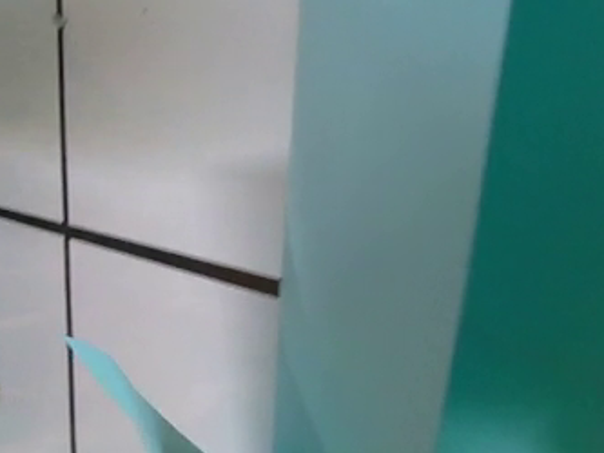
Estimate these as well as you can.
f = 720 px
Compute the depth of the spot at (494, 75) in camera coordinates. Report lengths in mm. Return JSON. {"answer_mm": 103}
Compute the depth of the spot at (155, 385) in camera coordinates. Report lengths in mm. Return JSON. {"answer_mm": 180}
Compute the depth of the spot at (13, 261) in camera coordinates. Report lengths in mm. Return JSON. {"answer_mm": 241}
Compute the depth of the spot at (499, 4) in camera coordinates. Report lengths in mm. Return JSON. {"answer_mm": 101}
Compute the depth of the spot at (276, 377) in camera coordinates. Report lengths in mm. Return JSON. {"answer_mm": 143}
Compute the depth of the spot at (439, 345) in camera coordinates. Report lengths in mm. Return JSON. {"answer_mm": 113}
